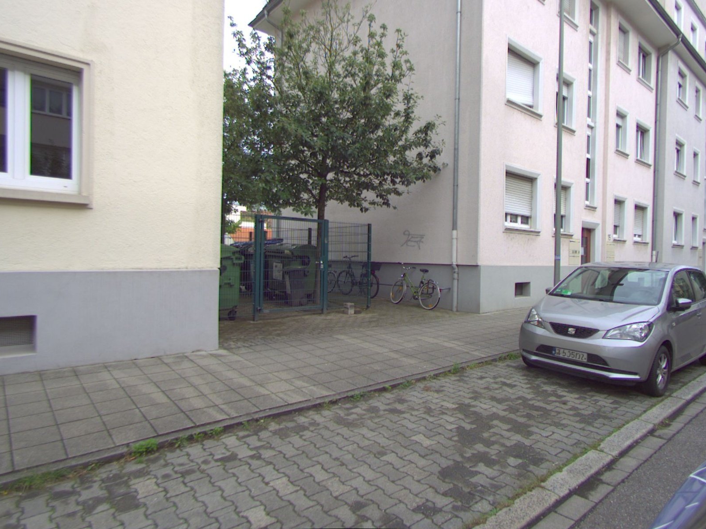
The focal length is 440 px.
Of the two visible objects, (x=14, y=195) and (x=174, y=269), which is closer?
(x=14, y=195)

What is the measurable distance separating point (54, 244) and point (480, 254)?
8.35 metres

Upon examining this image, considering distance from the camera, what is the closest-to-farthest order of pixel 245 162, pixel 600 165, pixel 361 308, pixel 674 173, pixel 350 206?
pixel 245 162 < pixel 361 308 < pixel 350 206 < pixel 600 165 < pixel 674 173

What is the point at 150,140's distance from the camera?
5.37 metres

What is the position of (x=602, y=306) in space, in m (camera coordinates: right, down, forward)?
(3.00, 0.49, 5.29)

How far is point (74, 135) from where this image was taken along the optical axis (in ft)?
16.6

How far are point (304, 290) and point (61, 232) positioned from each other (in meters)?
6.63

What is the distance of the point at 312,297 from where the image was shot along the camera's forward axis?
36.2 feet

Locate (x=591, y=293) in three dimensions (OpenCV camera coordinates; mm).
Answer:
(3212, 377, 5913)

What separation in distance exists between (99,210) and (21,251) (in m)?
0.86

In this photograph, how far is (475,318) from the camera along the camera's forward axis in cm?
946

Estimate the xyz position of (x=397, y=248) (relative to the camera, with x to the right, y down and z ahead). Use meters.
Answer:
(1.25, -0.43, 12.24)

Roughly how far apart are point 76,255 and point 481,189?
325 inches

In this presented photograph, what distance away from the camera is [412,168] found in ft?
34.7

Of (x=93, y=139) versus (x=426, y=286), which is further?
(x=426, y=286)

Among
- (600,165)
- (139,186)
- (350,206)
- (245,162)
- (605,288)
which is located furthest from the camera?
(600,165)

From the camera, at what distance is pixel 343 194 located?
448 inches

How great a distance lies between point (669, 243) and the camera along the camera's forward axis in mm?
18418

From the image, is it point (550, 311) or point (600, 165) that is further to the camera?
point (600, 165)

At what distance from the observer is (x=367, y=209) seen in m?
13.0

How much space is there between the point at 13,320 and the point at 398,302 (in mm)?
8446

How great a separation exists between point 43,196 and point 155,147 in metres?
1.35

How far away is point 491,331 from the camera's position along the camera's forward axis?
8.04 m
